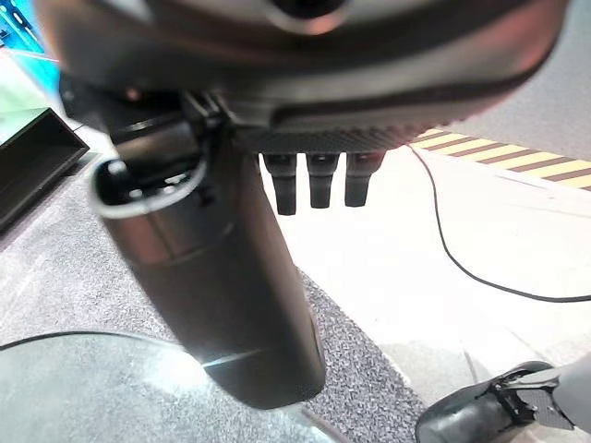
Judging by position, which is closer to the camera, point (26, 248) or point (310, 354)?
point (310, 354)

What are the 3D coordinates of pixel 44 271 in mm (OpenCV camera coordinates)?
(-739, 124, 825)

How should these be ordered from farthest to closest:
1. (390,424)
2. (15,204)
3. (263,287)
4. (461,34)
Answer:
(15,204) → (390,424) → (263,287) → (461,34)

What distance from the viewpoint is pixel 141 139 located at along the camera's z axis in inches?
1.90

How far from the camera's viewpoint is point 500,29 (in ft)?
0.134

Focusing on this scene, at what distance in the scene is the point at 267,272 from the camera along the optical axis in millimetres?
64

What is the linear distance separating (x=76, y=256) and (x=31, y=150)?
689mm

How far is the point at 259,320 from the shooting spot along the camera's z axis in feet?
0.218

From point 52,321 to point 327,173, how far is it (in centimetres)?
88.3

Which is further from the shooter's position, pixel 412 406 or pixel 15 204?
pixel 15 204

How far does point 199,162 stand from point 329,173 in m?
0.101

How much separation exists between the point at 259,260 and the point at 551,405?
0.377 meters

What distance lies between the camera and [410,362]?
0.456m

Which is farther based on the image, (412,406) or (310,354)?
(412,406)

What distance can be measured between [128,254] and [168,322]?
19 mm

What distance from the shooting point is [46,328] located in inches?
27.48

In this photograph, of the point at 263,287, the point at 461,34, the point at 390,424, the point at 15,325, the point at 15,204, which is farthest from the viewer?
the point at 15,204

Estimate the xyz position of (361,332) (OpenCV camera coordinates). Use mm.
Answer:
(120, 185, 503)

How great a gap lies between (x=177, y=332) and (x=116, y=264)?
84.0cm

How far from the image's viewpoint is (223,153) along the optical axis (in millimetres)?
53

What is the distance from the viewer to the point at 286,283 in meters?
0.070

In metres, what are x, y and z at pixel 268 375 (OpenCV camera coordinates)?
(-0.007, 0.039, 0.075)

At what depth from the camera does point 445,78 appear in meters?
0.046
